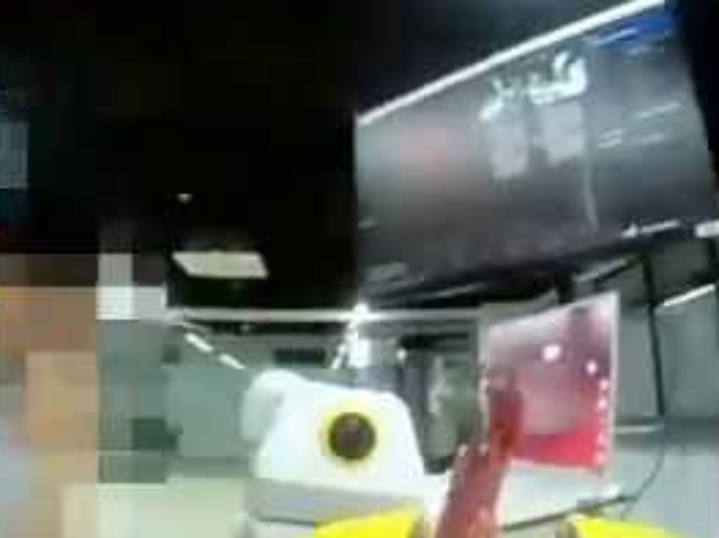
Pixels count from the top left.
Depth of the spot at (299, 522) from the viewer? A rough figure will do.
233 millimetres.
Report the point-to-point distance between the spot at (299, 522) and the spot at (509, 88). A rough figure will do.
Straight line: 783 millimetres.
Work out whether the spot at (556, 184) or the spot at (313, 416) is the more distant one.
Probably the spot at (556, 184).
